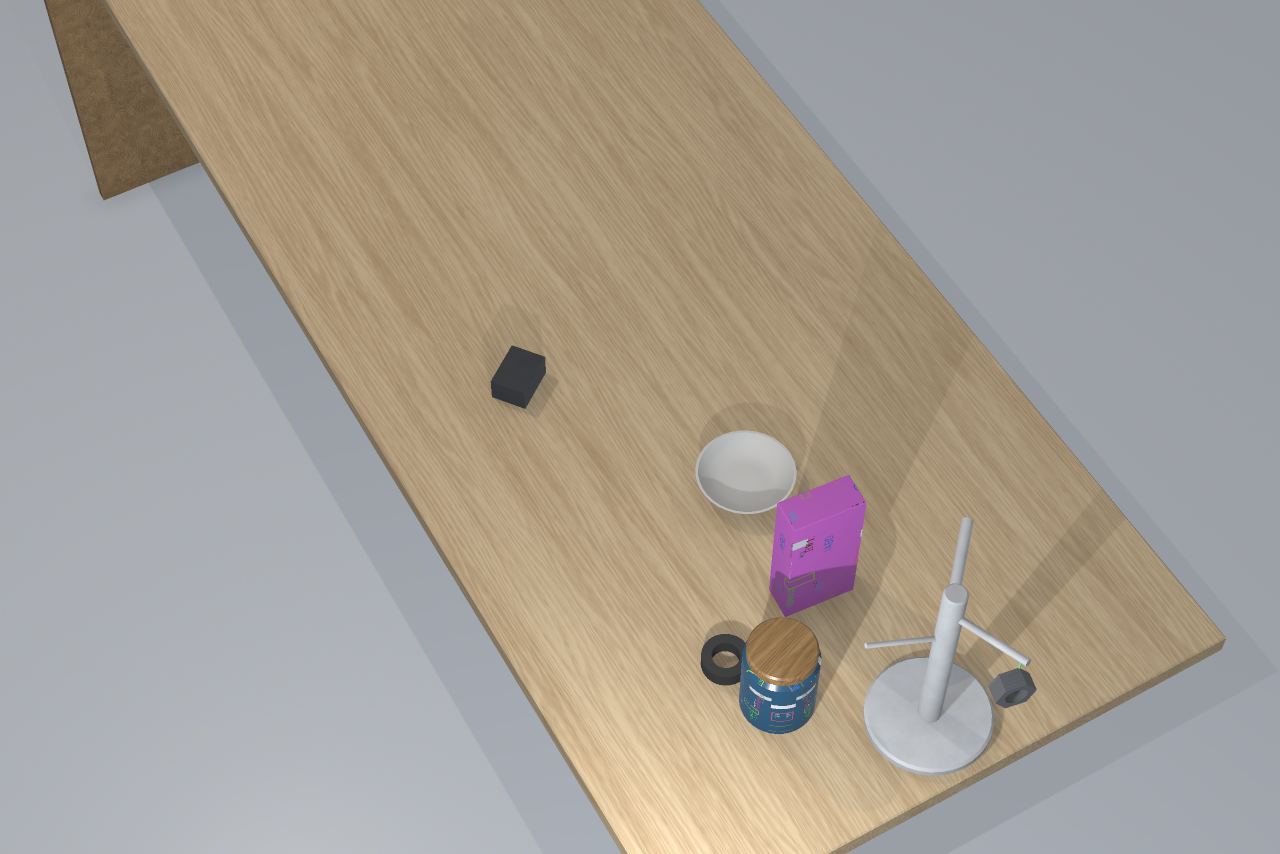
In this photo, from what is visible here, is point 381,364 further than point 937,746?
Yes

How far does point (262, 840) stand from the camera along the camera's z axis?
3.257 m

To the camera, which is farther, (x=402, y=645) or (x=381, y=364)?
(x=402, y=645)

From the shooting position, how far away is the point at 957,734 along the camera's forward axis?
2.444m

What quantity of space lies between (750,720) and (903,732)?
0.547ft

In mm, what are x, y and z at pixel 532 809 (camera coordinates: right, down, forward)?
(-157, 559, 3286)

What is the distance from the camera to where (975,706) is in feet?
8.085

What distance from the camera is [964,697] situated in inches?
97.27

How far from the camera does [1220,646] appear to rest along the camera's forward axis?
254.4 centimetres

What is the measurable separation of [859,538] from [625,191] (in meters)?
0.665

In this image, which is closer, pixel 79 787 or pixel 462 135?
pixel 462 135

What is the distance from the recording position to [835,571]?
251.2 cm

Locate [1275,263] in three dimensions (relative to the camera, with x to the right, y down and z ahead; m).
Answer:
(1.099, -0.283, 3.889)

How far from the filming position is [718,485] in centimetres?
264.4

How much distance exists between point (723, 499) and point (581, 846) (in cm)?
83.3

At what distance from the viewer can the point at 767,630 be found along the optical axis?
2.396m

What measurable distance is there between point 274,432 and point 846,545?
146.1 centimetres
